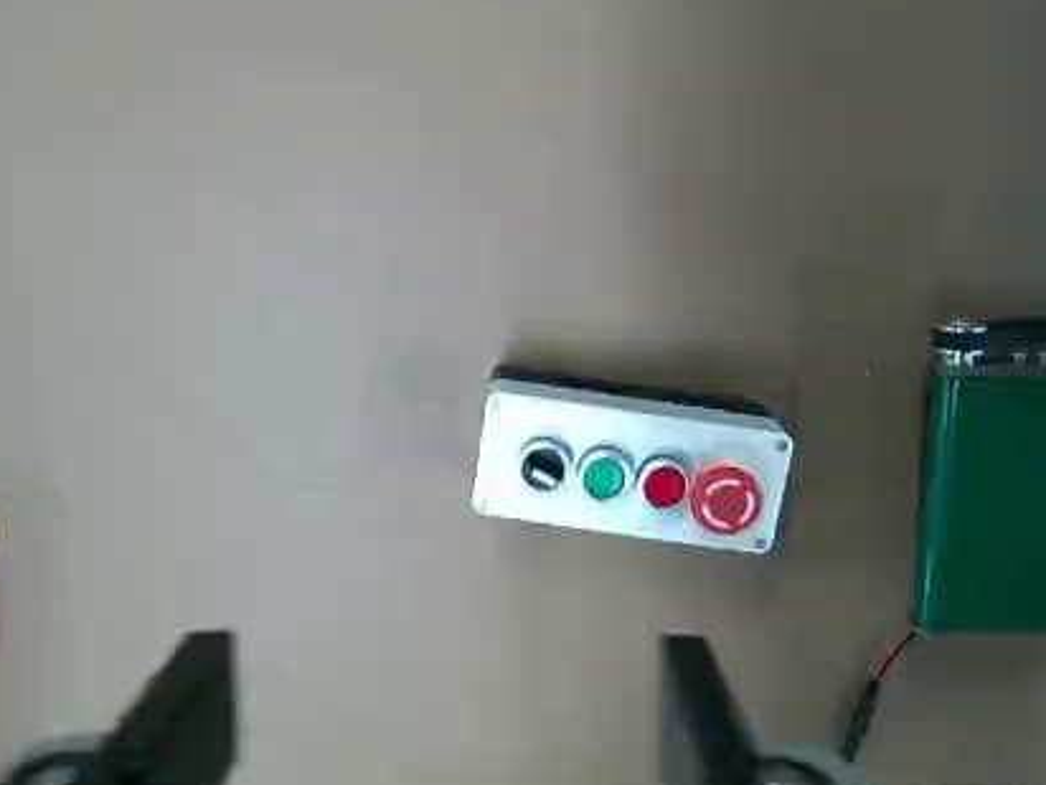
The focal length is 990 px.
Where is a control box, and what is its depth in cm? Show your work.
Pixel: (587, 456)
Endpoints: (480, 440), (784, 483)
Apparent size = √((784 − 480)² + (483 − 440)²) = 307 px
Real size ≈ 17.0 cm
Distance from the camera = focal length × real size ÷ apparent size = 990 × 17.0 ÷ 307 = 54.8 cm
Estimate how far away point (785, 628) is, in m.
0.64
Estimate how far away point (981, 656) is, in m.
0.64
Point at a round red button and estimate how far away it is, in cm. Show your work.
Pixel: (729, 499)
Endpoints: (702, 475), (751, 524)
Apparent size = √((751 − 702)² + (524 − 475)²) = 69 px
Real size ≈ 3.7 cm
Distance from the camera = focal length × real size ÷ apparent size = 990 × 3.7 ÷ 69 = 53.1 cm
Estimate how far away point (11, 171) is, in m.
0.58
